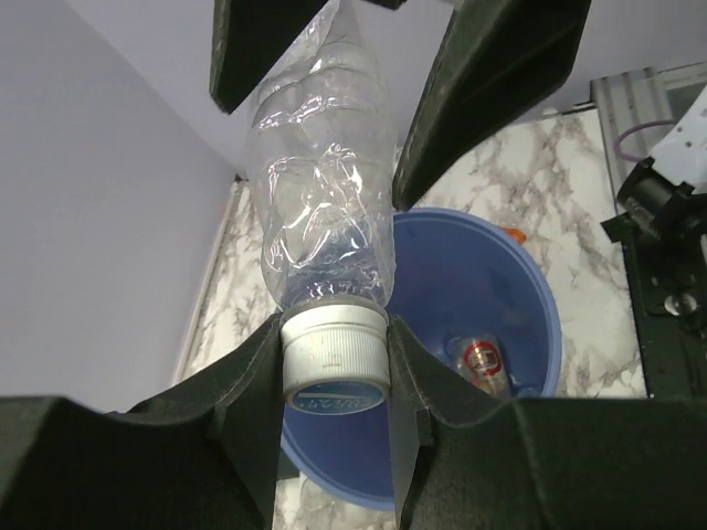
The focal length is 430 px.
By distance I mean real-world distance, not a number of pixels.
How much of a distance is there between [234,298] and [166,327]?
13.6 centimetres

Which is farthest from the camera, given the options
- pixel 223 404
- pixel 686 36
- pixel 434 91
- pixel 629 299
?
pixel 686 36

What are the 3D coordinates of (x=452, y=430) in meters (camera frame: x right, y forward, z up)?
(0.009, 0.043, -0.016)

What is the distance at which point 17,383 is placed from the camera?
0.58 m

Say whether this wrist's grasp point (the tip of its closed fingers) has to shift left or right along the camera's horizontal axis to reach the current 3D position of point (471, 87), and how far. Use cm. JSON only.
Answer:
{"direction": "right", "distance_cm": 4.1}

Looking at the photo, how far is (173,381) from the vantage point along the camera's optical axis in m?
0.80

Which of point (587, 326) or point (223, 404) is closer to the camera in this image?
point (223, 404)

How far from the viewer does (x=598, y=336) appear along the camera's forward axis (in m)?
0.54

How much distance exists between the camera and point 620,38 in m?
0.63

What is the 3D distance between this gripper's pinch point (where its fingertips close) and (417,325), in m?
0.41

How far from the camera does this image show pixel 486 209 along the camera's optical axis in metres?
0.69

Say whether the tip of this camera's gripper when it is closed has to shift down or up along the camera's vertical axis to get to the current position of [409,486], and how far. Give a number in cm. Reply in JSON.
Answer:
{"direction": "down", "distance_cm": 2.0}

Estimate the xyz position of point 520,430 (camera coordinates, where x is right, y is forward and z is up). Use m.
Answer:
(0.013, 0.034, -0.013)

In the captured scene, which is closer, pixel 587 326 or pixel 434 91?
pixel 434 91

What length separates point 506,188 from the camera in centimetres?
68.7

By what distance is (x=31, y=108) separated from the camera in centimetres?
62.4

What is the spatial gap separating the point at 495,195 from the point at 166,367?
65.8 cm

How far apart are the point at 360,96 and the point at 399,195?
40 mm

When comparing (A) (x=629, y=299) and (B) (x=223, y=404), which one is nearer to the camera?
(B) (x=223, y=404)

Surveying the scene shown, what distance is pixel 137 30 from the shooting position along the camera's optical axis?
71.9cm

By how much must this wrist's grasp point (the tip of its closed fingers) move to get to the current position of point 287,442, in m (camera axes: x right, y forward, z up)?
(-0.048, 0.190, -0.116)

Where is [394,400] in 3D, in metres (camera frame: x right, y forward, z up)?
(0.009, 0.103, -0.031)

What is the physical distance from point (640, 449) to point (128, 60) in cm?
94.5

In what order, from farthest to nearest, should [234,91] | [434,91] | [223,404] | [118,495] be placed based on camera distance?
[234,91]
[434,91]
[223,404]
[118,495]

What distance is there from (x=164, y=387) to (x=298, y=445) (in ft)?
1.81

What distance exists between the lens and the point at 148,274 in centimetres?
78.3

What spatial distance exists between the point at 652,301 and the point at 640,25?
1.328 ft
